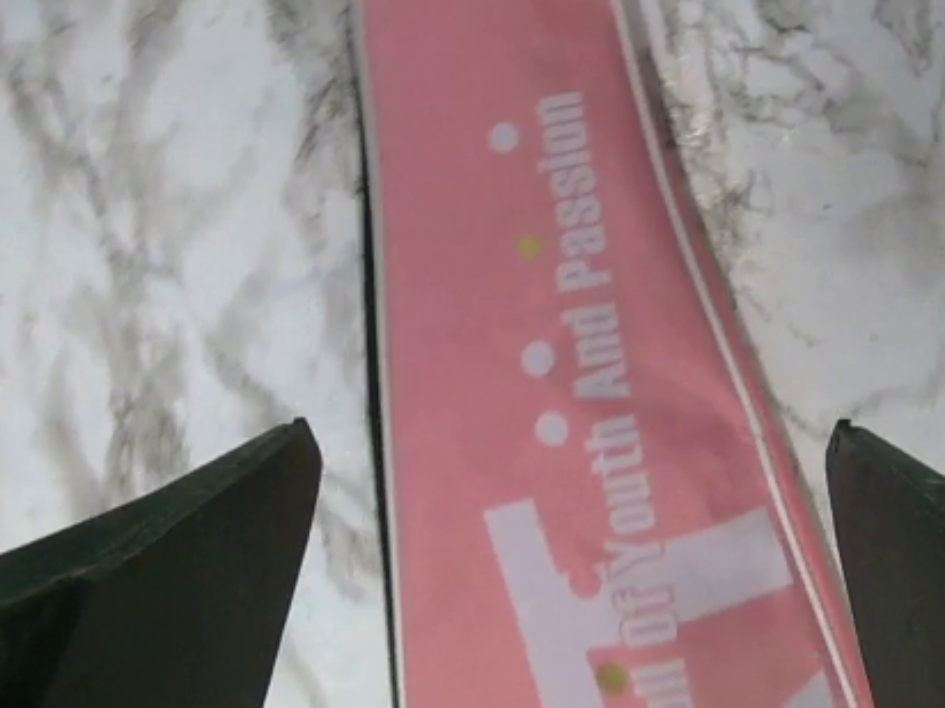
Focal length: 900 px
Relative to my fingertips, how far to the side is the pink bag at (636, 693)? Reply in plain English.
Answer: 16 mm to the right.
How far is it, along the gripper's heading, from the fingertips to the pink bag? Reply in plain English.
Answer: Approx. 20 mm.
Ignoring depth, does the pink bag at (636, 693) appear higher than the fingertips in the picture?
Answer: No.
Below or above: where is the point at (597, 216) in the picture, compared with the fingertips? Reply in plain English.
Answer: In the picture, the point at (597, 216) is above the fingertips.
